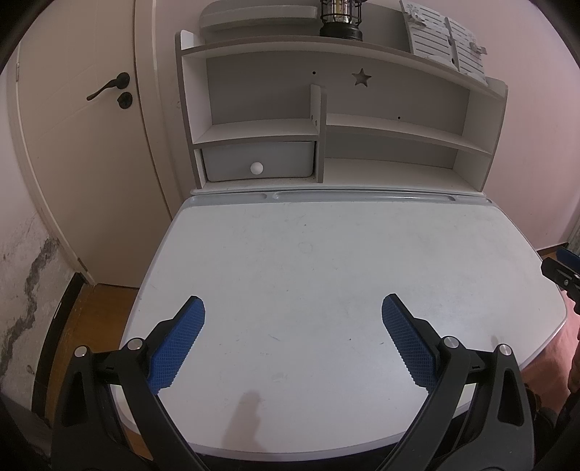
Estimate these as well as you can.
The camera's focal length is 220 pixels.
1. Estimate, in the real 3D scene, the distance from the spot at pixel <455, 195> to the small drawer at pixel <257, 161>. Roughly is fine.
48 centimetres
2. camera to the spot at pixel <191, 216> distance pls
Roughly is fine.
37 centimetres
3. Tell me how far it is between the spot at pixel <137, 239> and the spot at pixel <394, 216>. Roughly is fine.
87 centimetres
4. Let me check the distance from the spot at pixel <191, 216> to the spot at pixel <394, 375>. Roughly is fine.
39 centimetres
5. Work out how far the spot at pixel <257, 222> is from the camera's viewpoint. Roughly is fine.
35 centimetres
6. Tell me if the spot at pixel <394, 216> is nearer to the camera than 70 centimetres.
yep
7. Need depth of the small drawer at pixel <257, 161> from the camera. Roughly is fine.
43 centimetres
8. I'd like to know which is nearer the camera: the spot at pixel <455, 195> or the spot at pixel <394, 375>.
the spot at pixel <394, 375>
